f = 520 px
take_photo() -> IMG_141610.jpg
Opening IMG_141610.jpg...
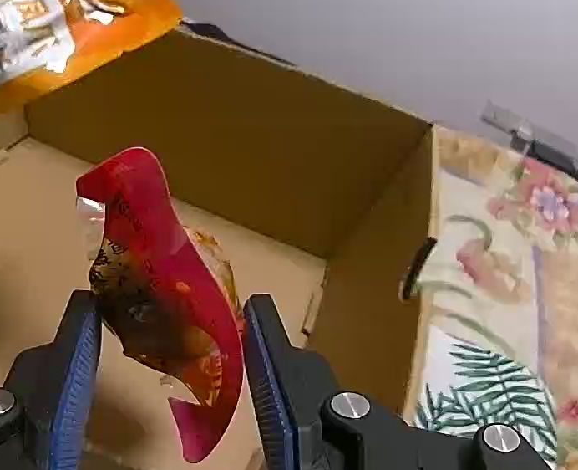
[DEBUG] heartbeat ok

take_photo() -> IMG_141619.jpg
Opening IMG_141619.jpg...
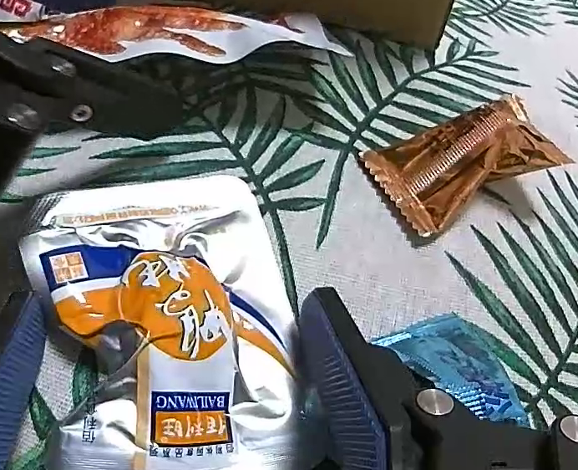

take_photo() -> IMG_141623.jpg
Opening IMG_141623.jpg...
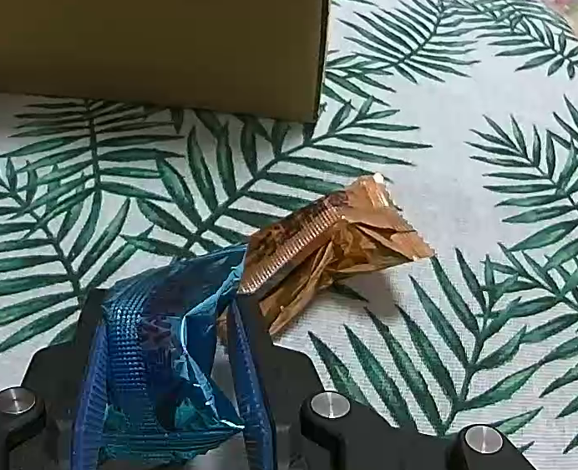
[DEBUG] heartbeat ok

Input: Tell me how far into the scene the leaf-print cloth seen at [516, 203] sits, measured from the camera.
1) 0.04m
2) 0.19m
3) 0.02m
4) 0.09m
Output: 2
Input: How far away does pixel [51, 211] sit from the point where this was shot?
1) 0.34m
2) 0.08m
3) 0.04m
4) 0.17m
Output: 4
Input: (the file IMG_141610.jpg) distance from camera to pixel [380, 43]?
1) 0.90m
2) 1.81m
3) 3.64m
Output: 2
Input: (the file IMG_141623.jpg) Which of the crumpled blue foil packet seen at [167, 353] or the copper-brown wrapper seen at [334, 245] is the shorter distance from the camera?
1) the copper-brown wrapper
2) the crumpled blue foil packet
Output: 2
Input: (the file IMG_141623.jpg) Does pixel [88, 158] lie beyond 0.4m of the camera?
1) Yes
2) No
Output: 2
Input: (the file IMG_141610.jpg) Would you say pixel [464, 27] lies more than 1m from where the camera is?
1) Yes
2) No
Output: 1
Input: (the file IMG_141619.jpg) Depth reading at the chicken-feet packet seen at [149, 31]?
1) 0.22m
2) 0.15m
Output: 2
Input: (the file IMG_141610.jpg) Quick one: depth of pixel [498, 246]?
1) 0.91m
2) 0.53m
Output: 1
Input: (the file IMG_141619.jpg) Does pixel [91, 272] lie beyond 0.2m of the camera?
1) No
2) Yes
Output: 1
